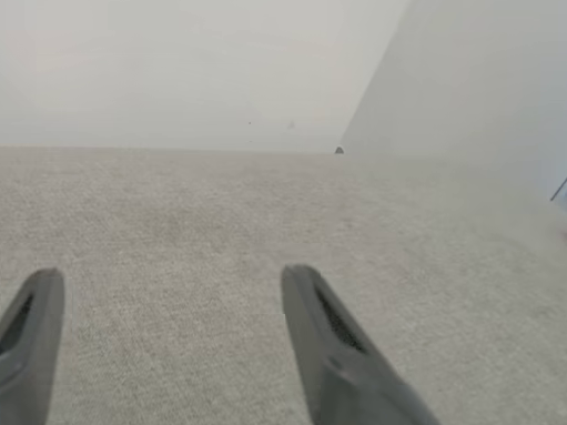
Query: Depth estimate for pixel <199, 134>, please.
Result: 61.2 centimeters
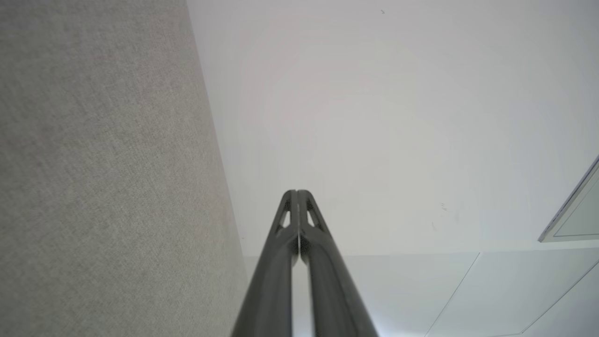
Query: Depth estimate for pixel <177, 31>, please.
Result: 25.7 centimeters
